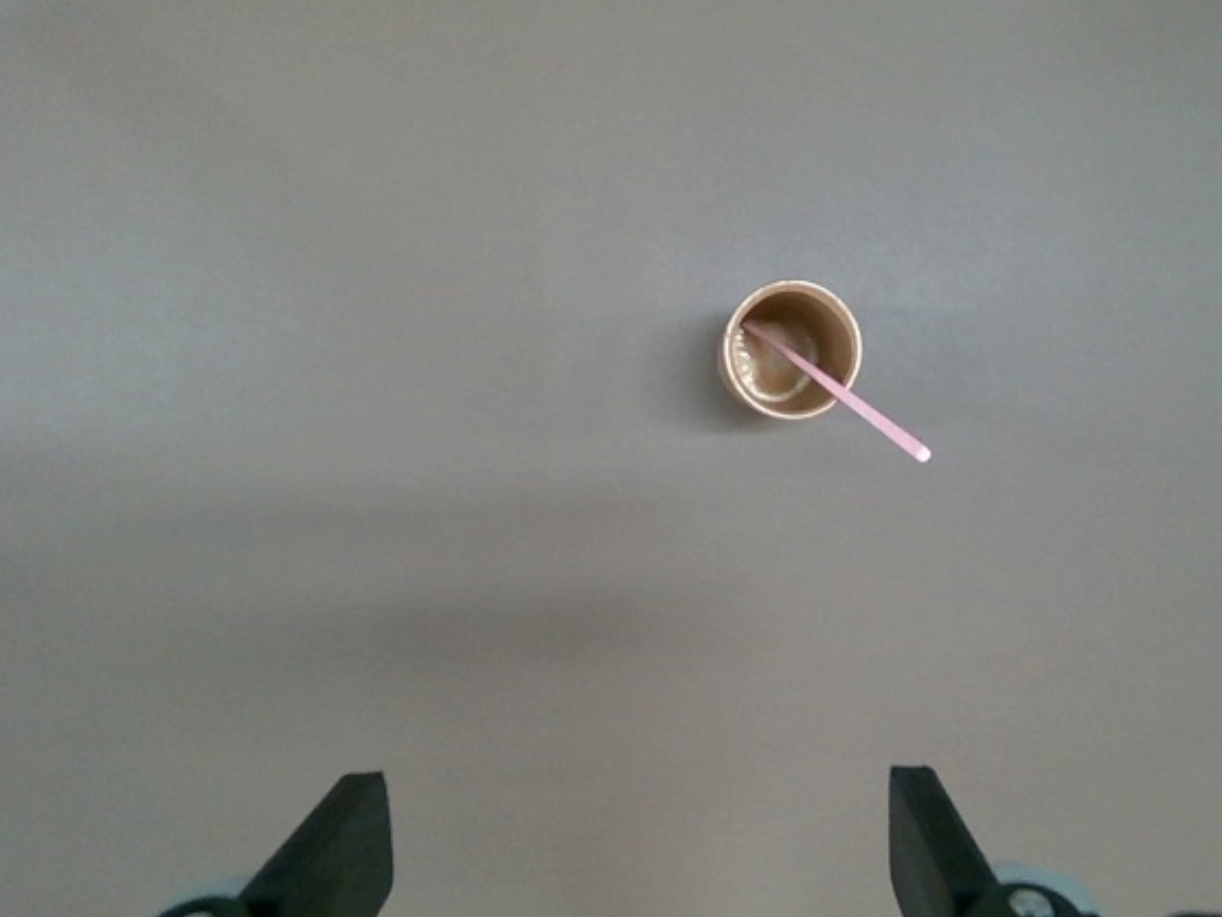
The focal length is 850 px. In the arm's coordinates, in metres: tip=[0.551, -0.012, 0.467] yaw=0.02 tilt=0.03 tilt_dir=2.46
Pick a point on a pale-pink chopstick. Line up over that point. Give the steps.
Pale-pink chopstick: pixel (839, 393)
Spot straight below the gripper: (693, 496)
Gap right in the picture ≈ 0.091 m
Gap up in the picture ≈ 0.074 m
Picture right, in the arm's axes = (cos(yaw), sin(yaw)) = (cos(0.02), sin(0.02)) = (1.000, 0.020)
Picture up, in the arm's axes = (-sin(yaw), cos(yaw)) = (-0.020, 1.000)
Move = gap right × picture right + gap up × picture up = 0.091 × (1.000, 0.020) + 0.074 × (-0.020, 1.000) = (0.090, 0.076) m
Goal = tip + move = (0.551, -0.012) + (0.090, 0.076) = (0.641, 0.064) m
Length of the move = √(0.090² + 0.076²) = 0.118 m
Lined up to begin with (within 0.02 m)? 0.118 ≥ 0.02, so no
